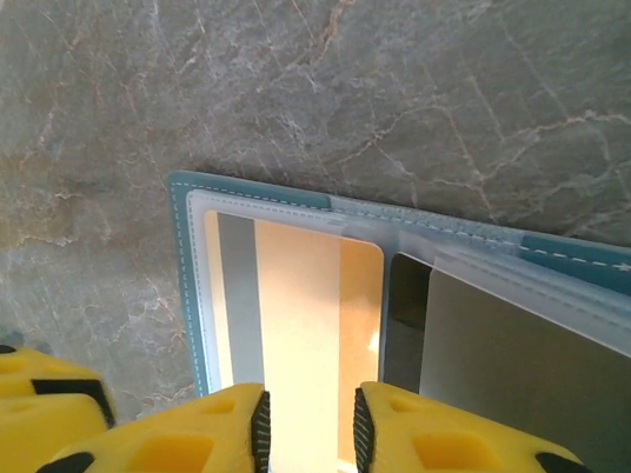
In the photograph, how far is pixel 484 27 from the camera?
81mm

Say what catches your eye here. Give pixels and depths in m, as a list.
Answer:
- tan card (300, 328): 0.124 m
- dark card (406, 292): 0.100 m

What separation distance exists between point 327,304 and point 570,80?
70 millimetres

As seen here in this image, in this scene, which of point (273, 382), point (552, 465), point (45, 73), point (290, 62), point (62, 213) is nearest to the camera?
point (552, 465)

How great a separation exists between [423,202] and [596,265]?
3.4cm

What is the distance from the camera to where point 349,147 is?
0.346 feet

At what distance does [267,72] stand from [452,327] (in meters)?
0.07

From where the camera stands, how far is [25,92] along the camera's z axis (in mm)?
191

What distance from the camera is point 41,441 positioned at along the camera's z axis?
3.65 inches

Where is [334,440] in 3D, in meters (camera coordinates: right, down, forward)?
(0.005, 0.057, 0.130)

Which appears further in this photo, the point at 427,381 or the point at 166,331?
the point at 166,331

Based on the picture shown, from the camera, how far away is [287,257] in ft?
0.39

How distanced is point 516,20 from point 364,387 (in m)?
0.07

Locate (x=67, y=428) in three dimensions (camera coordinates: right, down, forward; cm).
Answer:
(-5.3, 4.1, 9.7)

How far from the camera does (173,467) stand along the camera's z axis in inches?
2.84

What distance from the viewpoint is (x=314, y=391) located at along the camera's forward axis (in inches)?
5.05

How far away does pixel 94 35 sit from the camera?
15.1 centimetres

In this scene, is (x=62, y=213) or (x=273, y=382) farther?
(x=62, y=213)
